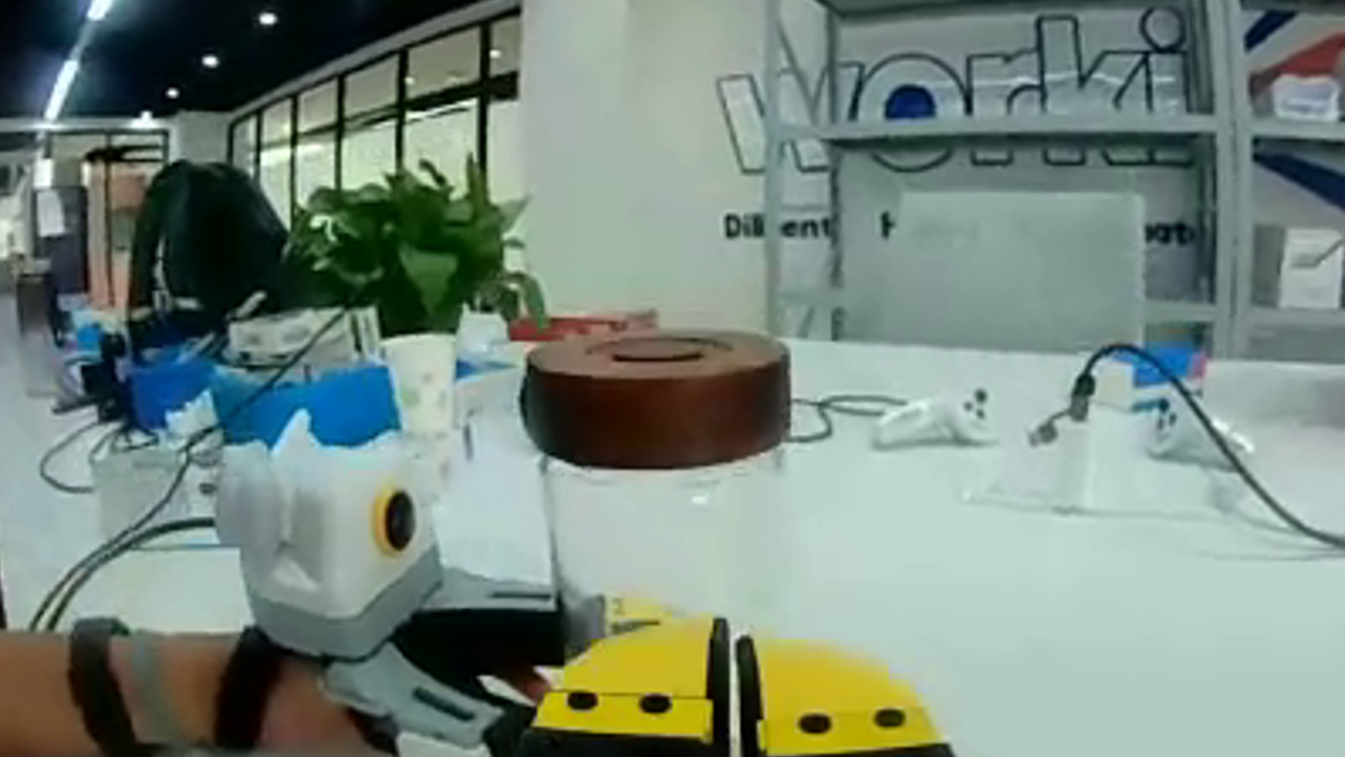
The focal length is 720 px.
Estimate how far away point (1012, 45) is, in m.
2.504
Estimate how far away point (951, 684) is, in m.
0.290
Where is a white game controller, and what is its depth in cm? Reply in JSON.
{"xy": [941, 420], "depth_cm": 64.6}
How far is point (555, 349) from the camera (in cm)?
20.7
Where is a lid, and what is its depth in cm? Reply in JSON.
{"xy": [653, 397], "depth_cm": 17.2}
